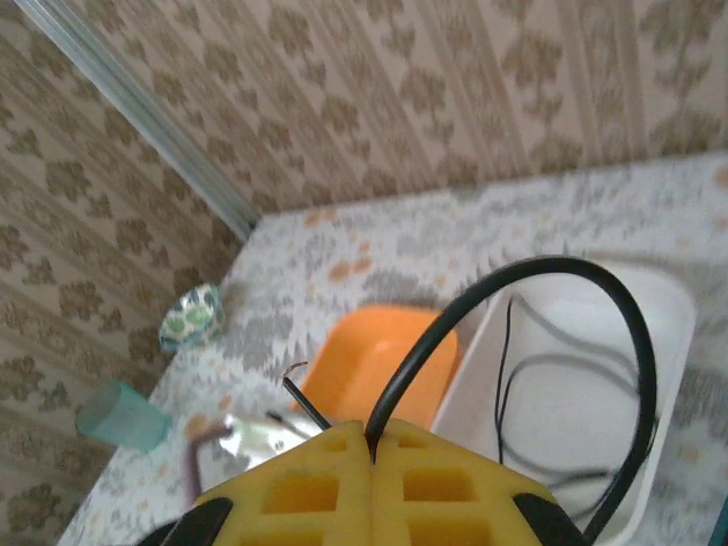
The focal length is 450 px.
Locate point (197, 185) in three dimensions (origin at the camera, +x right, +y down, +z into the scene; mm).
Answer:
(-331, -173, 896)

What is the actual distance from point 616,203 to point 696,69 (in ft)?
0.495

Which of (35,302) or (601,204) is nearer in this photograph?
(601,204)

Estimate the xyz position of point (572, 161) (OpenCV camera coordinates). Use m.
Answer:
(0.277, -0.148, 0.596)

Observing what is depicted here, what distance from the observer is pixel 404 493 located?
0.215ft

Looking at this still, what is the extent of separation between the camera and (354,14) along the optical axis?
1.789 feet

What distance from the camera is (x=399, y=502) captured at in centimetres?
6.2

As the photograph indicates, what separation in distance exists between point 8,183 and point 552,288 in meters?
0.750

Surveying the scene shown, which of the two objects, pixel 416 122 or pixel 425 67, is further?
pixel 416 122

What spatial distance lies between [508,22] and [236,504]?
0.554 meters

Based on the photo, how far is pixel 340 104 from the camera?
0.661m

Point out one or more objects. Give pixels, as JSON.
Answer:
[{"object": "white bin", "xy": [675, 332]}, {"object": "black cable", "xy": [623, 310]}]

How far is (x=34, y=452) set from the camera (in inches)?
26.32

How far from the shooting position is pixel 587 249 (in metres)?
0.506

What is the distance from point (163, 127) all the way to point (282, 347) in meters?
0.480

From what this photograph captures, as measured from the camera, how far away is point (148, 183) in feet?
2.697

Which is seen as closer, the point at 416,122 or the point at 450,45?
the point at 450,45

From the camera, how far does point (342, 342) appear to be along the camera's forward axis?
532 millimetres
